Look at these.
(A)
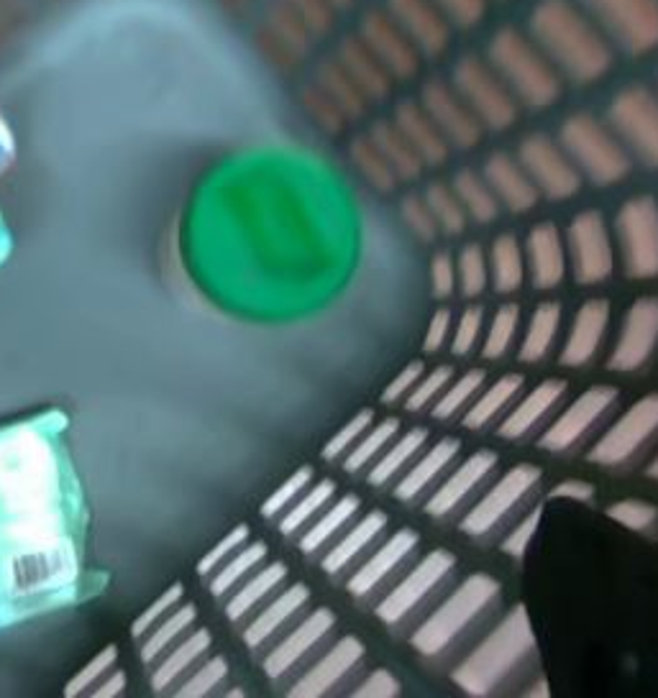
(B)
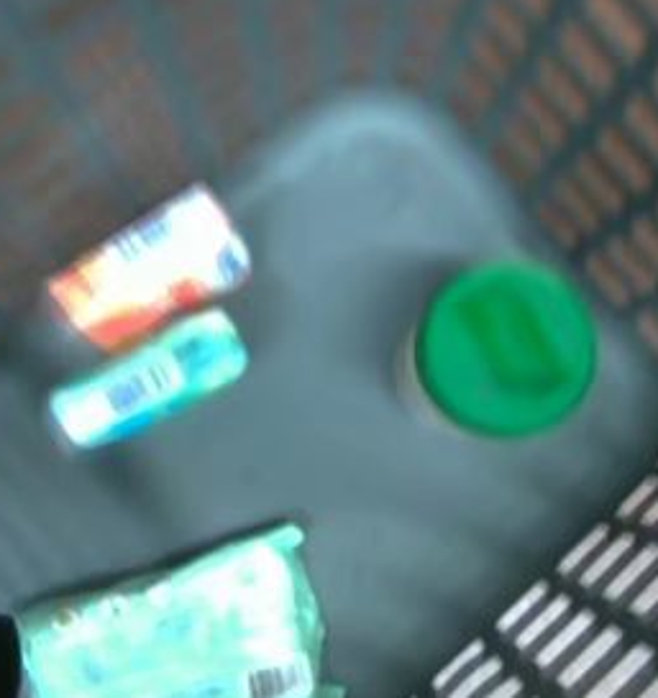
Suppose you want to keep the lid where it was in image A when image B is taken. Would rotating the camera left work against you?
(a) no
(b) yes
b
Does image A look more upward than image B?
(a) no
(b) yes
a
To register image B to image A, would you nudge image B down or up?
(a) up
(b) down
a
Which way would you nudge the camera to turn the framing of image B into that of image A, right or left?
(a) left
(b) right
b
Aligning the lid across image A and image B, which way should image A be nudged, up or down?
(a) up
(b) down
b
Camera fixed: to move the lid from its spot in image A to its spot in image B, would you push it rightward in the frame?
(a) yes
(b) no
a
